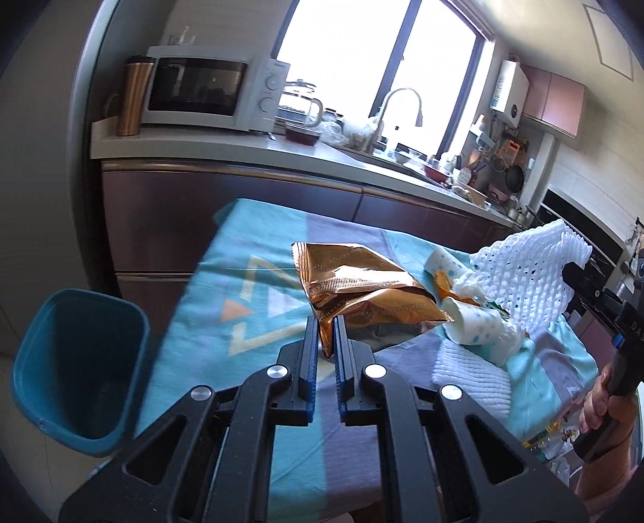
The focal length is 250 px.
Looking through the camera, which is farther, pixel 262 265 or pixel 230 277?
pixel 262 265

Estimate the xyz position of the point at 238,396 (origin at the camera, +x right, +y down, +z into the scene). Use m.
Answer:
(-0.026, 0.041, 0.064)

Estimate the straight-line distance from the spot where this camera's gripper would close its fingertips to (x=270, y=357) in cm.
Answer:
9.6

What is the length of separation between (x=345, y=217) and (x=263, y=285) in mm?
518

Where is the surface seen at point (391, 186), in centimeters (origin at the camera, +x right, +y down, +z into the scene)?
(21.7, -23.9, 75.3)

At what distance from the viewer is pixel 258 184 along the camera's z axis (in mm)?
574

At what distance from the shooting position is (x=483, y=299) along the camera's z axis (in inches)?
13.07

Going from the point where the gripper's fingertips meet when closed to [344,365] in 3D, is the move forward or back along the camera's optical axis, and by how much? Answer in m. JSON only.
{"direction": "back", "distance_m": 0.050}

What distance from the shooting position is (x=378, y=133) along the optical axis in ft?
3.724

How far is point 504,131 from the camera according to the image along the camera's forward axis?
151.4 centimetres

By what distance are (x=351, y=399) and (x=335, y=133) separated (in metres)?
1.145

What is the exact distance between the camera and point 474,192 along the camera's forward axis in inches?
43.27

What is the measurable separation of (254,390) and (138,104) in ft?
2.164

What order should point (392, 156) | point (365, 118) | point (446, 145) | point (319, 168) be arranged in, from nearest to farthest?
point (319, 168) → point (365, 118) → point (392, 156) → point (446, 145)

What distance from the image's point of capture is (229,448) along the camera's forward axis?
0.043 metres

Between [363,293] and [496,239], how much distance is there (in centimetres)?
168.4

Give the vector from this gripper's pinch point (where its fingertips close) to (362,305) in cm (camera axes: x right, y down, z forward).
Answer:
(2.0, -1.2, -0.7)

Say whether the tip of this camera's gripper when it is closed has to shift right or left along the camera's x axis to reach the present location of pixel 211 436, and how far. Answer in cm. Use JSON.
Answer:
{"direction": "left", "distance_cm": 3.2}

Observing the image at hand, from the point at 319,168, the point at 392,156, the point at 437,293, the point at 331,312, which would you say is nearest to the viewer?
the point at 331,312

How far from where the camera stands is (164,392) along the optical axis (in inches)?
5.41

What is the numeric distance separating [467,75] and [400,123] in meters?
0.936

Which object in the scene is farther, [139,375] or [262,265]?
[262,265]

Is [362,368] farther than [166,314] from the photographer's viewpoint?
No

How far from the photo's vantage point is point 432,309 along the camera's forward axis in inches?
5.53

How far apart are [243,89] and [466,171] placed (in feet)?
5.313

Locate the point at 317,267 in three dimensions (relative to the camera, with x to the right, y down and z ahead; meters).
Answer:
(-0.004, 0.004, 0.152)

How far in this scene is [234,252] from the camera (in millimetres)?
301
